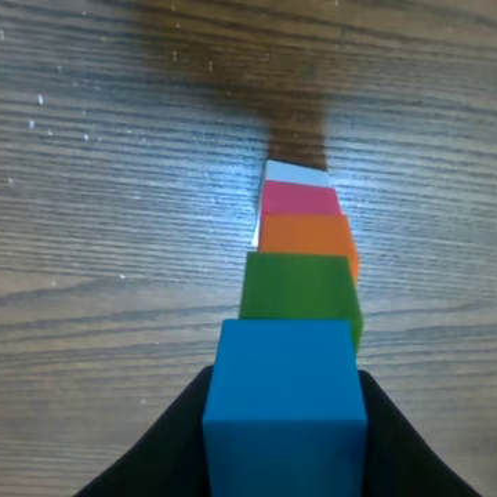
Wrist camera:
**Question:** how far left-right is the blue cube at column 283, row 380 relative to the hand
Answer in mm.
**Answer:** left 1 millimeter

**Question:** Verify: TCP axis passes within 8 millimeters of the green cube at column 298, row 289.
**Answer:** no

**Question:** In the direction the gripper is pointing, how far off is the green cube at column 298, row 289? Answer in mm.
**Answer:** approximately 13 millimeters

